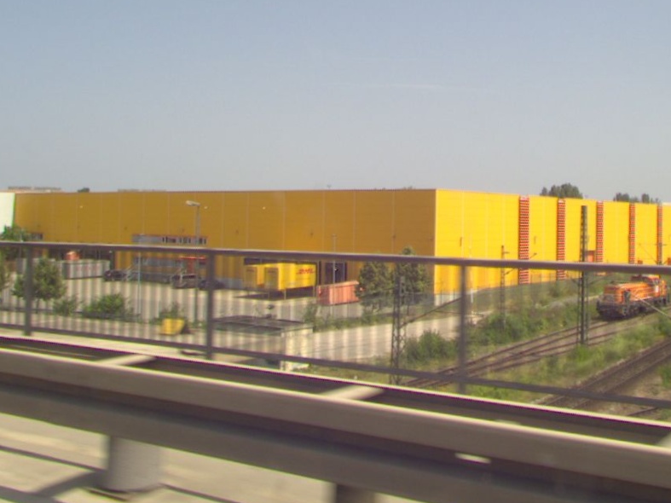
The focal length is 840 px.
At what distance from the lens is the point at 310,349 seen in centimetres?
5507

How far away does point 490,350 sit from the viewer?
2573 inches

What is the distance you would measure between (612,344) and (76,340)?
5875 cm

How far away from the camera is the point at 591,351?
6249cm

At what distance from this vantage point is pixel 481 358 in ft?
203

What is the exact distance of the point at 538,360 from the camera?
204 ft

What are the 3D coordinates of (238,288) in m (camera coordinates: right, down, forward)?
(-0.81, 0.30, 7.36)

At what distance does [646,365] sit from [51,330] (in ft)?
192

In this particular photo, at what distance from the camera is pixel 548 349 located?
6671 centimetres

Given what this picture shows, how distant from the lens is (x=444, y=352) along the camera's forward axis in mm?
62266

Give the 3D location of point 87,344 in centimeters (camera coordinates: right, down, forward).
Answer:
(-244, 88, 866)

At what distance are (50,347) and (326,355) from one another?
54.8 meters

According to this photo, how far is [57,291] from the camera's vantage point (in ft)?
28.4

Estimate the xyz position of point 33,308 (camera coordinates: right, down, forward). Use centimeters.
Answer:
(-306, 54, 893)

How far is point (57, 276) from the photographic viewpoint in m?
8.64
